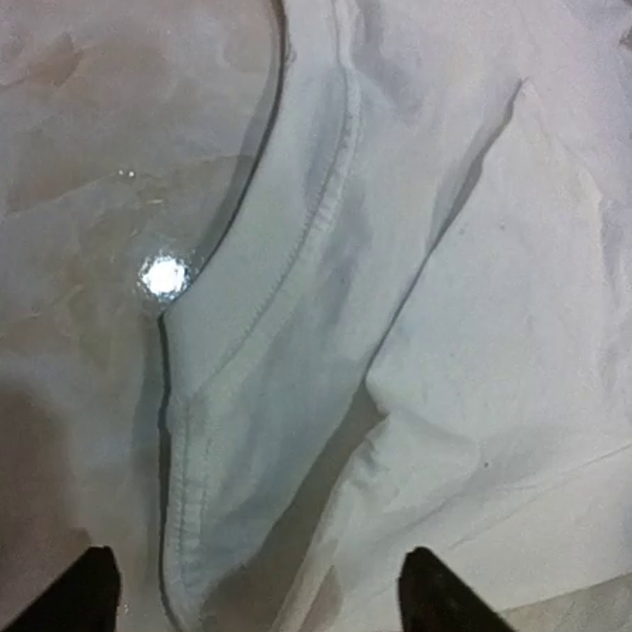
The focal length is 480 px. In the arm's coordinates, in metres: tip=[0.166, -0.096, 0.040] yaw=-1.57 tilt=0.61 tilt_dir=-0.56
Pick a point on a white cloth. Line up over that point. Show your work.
White cloth: pixel (441, 340)
Spot straight below the gripper: (210, 520)
Gap right in the picture ~ 0.082 m
Gap up in the picture ~ 0.053 m
Picture right, in the arm's axes = (cos(yaw), sin(yaw)) = (cos(-1.57), sin(-1.57)) = (0.001, -1.000)
Picture up, in the arm's axes = (-sin(yaw), cos(yaw)) = (1.000, 0.001)
Move = gap right * picture right + gap up * picture up = 0.082 * (0.001, -1.000) + 0.053 * (1.000, 0.001) = (0.053, -0.082) m
New position = tip + move = (0.166, -0.096) + (0.053, -0.082) = (0.219, -0.178) m
Distance to move = sqrt(0.053**2 + (-0.082)**2) = 0.098 m
Lined up before moving (within 0.02 m)? 0.098 >= 0.02, so no
